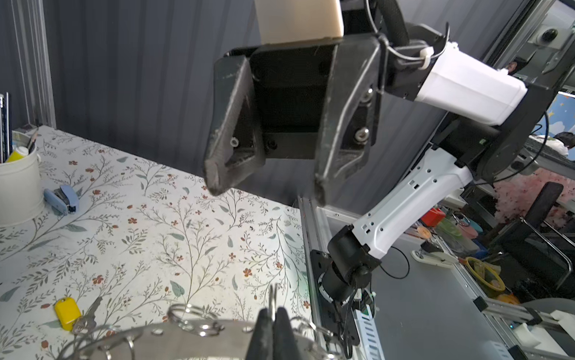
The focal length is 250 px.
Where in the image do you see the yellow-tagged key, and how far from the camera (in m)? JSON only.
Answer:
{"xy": [68, 314], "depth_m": 0.314}

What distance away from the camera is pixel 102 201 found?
479 millimetres

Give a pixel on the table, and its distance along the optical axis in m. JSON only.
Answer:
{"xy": [147, 228], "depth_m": 0.474}

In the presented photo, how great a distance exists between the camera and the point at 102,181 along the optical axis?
519 millimetres

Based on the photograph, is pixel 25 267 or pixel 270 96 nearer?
pixel 270 96

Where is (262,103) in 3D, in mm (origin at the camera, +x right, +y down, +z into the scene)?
(-17, -48, 164)

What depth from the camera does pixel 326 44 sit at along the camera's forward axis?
0.443 ft

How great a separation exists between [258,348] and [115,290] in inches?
16.09

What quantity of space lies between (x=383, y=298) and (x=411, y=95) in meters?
0.47

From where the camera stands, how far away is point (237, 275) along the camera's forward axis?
0.48 m

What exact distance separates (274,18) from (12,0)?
690 mm

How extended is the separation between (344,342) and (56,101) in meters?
0.85

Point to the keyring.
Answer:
(185,338)

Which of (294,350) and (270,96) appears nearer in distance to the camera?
(294,350)

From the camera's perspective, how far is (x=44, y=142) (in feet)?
1.77

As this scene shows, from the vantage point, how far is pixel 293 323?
442mm

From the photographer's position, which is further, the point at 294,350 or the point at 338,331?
the point at 338,331

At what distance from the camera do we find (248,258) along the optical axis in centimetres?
52.1

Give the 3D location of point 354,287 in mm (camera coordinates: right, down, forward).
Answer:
(121, 183, 458)

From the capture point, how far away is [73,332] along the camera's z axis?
0.30m
